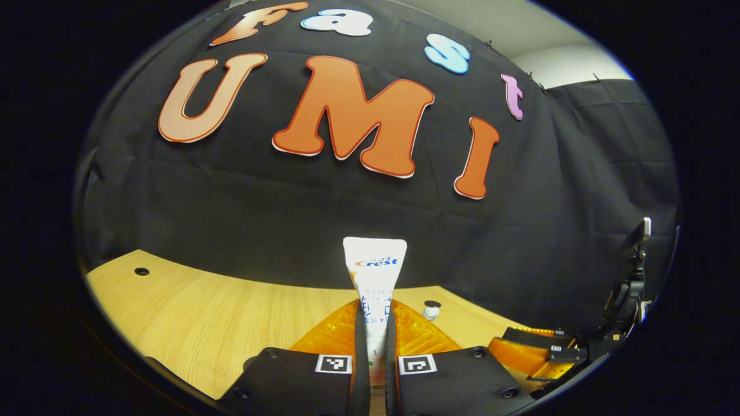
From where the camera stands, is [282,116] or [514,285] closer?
[282,116]

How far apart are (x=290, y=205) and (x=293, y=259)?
15.2cm

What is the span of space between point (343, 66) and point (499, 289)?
3.355 feet

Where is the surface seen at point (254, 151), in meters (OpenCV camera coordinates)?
(-0.253, -0.140, 0.376)

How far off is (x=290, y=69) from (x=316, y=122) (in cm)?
18.7

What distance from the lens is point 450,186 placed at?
0.582 metres

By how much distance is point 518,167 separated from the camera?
693mm

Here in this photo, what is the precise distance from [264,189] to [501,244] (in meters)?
0.870

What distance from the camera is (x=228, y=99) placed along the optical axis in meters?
0.318

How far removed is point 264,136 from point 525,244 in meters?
0.962

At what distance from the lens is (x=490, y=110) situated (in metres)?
0.587

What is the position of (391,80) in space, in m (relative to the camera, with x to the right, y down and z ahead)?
(0.055, -0.395, 0.446)

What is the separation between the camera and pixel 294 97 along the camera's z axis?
379 millimetres

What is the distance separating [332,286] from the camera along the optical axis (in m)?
0.504

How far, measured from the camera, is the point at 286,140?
39.7cm

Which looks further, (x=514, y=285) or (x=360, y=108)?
(x=514, y=285)

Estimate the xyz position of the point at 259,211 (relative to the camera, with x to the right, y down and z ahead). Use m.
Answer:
(-0.246, 0.008, 0.406)

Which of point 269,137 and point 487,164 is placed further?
point 487,164

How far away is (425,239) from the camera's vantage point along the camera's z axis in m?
0.581

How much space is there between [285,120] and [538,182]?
3.153 ft

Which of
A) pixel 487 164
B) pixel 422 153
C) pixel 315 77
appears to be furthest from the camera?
pixel 487 164

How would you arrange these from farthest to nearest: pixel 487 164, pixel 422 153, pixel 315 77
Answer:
1. pixel 487 164
2. pixel 422 153
3. pixel 315 77

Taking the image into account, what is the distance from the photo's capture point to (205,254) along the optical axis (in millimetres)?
364
